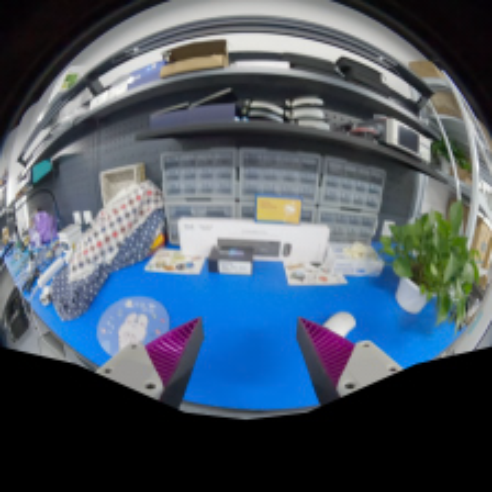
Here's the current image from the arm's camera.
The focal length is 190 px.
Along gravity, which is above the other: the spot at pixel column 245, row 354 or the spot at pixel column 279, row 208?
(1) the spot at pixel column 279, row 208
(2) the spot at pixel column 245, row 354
1
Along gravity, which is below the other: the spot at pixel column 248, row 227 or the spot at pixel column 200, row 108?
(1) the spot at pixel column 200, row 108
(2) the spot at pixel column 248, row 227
2
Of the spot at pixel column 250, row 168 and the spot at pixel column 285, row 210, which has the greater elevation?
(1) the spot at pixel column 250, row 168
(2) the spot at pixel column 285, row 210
1
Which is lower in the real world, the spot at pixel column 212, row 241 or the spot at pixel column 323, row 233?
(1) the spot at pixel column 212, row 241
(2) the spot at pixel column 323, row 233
1
